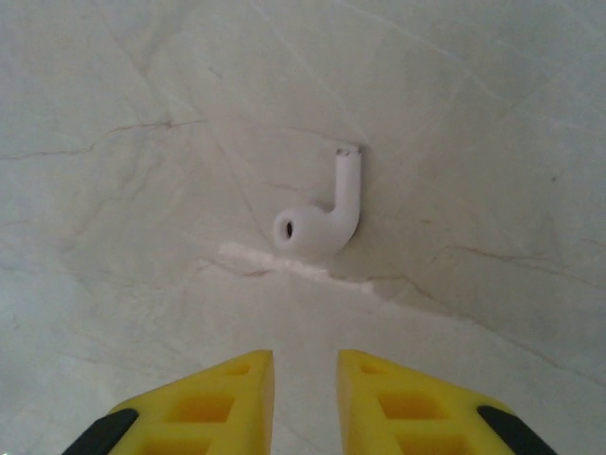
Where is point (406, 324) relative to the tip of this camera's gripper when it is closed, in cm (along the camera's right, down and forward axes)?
(3.0, -0.7, 1.5)

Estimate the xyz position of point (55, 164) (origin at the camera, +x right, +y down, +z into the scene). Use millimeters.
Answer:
(-91, -24, 139)

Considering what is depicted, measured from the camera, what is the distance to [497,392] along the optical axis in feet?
0.344

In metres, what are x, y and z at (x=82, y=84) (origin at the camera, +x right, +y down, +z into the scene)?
(-0.070, -0.047, 0.120)

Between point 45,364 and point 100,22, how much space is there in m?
0.179

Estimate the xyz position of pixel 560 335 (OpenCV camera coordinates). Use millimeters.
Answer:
(66, 27, 93)

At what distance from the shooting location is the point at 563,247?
85mm

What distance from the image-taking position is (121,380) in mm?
176

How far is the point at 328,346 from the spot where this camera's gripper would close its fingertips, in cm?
3.0

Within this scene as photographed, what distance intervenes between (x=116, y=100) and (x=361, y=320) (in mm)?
103

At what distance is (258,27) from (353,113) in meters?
0.032

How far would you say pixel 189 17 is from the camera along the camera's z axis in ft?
0.323

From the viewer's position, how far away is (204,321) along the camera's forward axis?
5.49 inches

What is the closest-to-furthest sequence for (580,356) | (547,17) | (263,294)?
(547,17) < (580,356) < (263,294)

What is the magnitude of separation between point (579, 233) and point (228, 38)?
0.097 m

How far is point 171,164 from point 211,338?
0.067m

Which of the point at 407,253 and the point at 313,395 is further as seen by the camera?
the point at 313,395

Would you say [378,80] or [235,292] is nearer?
[378,80]

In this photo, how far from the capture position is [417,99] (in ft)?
0.280

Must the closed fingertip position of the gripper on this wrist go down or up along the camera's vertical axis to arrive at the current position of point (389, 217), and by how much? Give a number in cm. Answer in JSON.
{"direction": "up", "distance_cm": 3.8}

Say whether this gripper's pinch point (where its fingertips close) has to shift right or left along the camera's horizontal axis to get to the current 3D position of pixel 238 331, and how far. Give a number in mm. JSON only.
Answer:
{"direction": "left", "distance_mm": 23}

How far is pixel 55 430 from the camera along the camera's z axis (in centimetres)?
22.4

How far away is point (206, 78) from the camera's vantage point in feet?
0.338

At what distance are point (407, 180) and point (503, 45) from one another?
0.034 meters

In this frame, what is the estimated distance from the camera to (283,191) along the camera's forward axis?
4.20 inches

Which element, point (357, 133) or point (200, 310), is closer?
point (357, 133)

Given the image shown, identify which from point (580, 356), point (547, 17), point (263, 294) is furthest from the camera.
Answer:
point (263, 294)
